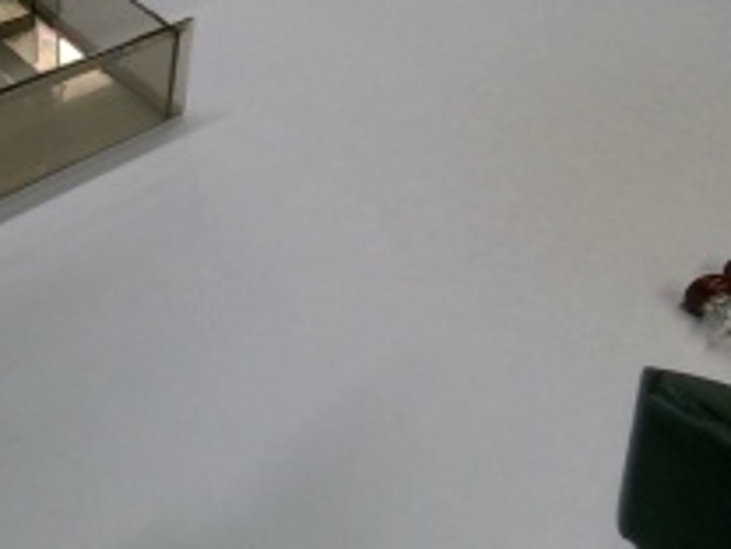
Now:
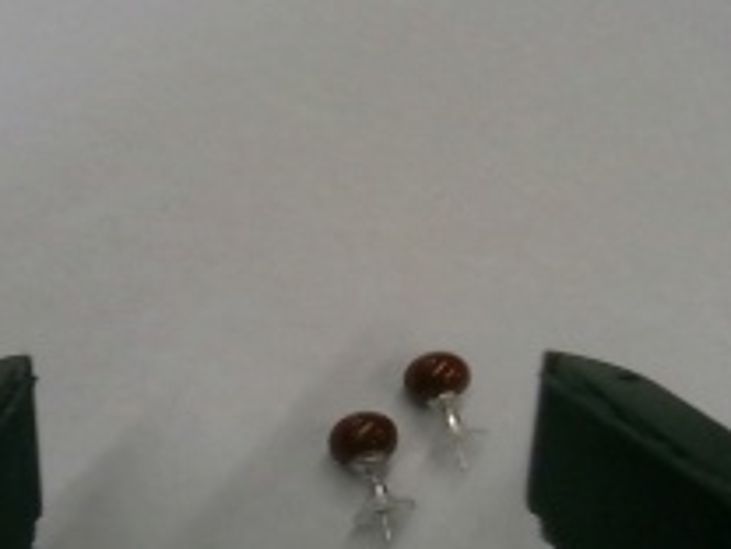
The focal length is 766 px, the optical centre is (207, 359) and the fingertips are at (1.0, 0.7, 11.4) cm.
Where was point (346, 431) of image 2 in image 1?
[700, 285]
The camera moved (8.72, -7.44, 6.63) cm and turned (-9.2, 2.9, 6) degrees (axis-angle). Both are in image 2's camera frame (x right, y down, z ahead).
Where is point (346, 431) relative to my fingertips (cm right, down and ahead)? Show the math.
In image 1: (700, 285)
Lens distortion: small
Without the rotation = (700, 285) rotated by (9.2, -2.9, -6) degrees = (646, 112)
Disparity in y = 112 − 431 = -319 px
Pixels from centre = 112 − 359 = -247 px
Depth = (focal length × move down − pixels from centre × move ahead) ÷ disparity = (766 × (-7.44) − (-247) × 6.63) ÷ (-319) = (-5699.04 − (-1637.61)) ÷ (-319) = -4061.43 ÷ (-319) = 12.7 cm
Right of the camera = (x − centre x) × depth ÷ focal length = (346 − 207) × 12.7 ÷ 766 = 2.3 cm
Down from the camera = (y − centre y) × depth ÷ focal length = (431 − 359) × 12.7 ÷ 766 = 1.2 cm
Offset = (right, down, depth) − fingertips = (2.3, 1.2, 12.7) − (1.0, 0.7, 11.4) = (1.3, 0.5, 1.3) cm
Between the fingers? maybe
